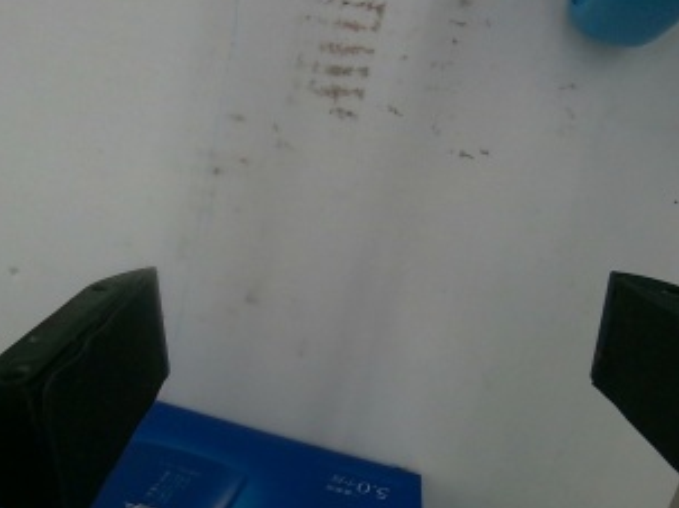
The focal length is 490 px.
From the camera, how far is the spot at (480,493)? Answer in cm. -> Approximately 28.2 cm.
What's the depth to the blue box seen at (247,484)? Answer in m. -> Approximately 0.244 m.
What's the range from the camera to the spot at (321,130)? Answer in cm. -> Approximately 26.5 cm.
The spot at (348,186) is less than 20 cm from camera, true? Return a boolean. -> False
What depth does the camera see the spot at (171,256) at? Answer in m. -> Approximately 0.286 m.
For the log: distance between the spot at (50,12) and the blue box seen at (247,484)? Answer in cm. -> Approximately 28.5 cm.
